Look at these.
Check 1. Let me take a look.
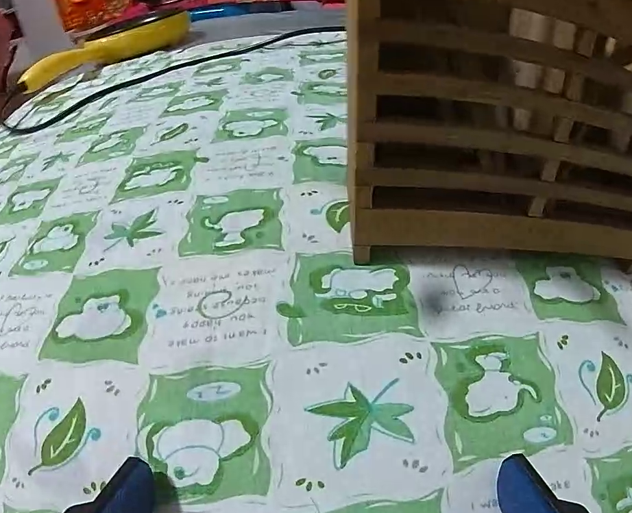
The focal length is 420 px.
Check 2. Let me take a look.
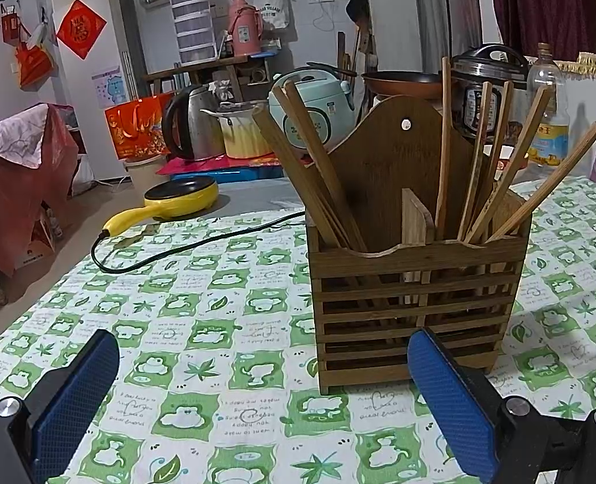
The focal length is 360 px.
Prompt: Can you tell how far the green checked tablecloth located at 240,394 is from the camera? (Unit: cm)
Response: 25.0 centimetres

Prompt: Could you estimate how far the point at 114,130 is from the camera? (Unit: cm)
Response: 181.5 centimetres

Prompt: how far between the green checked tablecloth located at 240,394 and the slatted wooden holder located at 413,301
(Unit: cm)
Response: 14.4 centimetres

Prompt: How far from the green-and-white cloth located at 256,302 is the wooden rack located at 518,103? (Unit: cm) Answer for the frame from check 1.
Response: 11.1 centimetres

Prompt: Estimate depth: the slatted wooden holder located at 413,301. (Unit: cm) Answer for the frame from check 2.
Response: 21.7 centimetres

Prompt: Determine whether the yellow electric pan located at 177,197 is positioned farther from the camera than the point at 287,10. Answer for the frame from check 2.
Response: nope

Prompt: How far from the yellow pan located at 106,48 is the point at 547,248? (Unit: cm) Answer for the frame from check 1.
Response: 53.6 centimetres

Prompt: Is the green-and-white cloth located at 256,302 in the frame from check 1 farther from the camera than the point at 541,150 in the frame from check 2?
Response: nope

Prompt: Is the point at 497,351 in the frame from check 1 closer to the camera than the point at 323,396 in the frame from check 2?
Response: yep

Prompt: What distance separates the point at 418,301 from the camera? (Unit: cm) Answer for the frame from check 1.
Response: 14.7 centimetres

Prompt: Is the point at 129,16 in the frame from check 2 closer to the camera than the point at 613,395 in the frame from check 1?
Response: nope

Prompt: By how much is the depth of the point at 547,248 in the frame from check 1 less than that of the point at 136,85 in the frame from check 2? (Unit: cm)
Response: 192.7 centimetres

